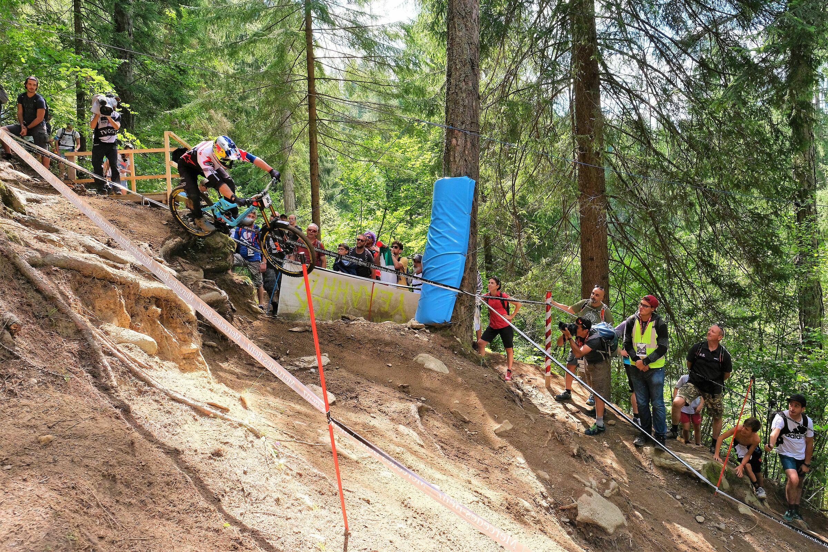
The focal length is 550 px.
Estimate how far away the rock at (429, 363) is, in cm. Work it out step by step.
Opposite edges: (417, 355), (448, 373)
Actual size ≈ 39.8 cm
Size in the image = √((448 − 417)² + (373 − 355)²) = 36 px
Distance = focal length × actual size ÷ size in the image = 550 × 39.8 ÷ 36 = 608.1 cm
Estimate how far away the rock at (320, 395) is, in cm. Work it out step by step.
Opposite edges: (306, 384), (335, 403)
Actual size ≈ 28.5 cm
Size in the image = √((335 − 306)² + (403 − 384)²) = 35 px
Distance = focal length × actual size ÷ size in the image = 550 × 28.5 ÷ 35 = 447.9 cm
